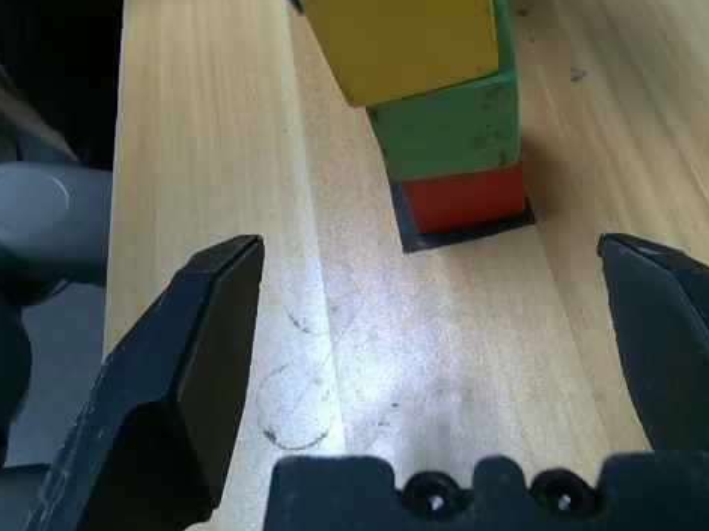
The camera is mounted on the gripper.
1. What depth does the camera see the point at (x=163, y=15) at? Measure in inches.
12.2
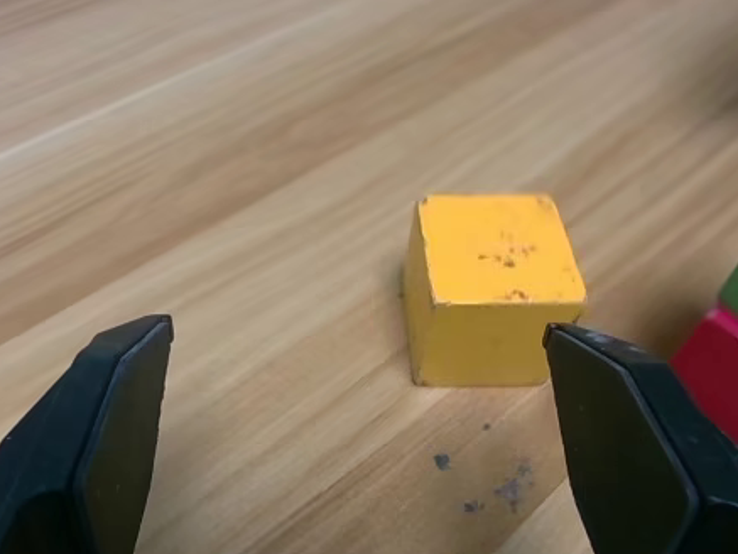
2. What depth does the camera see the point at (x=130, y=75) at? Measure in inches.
11.6
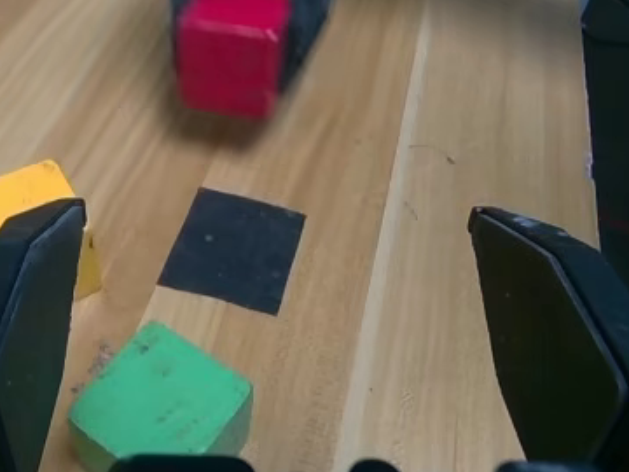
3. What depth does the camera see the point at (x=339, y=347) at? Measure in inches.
10.3
